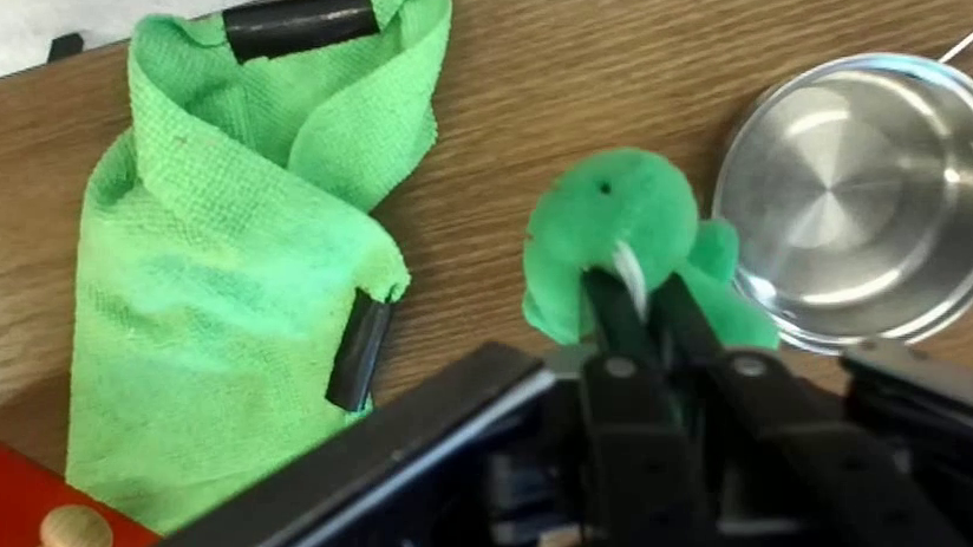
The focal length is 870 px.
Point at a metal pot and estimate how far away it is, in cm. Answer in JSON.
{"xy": [868, 194], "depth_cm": 30.1}
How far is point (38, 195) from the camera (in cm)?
30.9
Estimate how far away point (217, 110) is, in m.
0.269
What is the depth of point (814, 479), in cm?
9.8
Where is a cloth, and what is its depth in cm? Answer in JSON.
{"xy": [233, 245], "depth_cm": 25.0}
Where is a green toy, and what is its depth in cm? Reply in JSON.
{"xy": [616, 203], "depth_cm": 17.1}
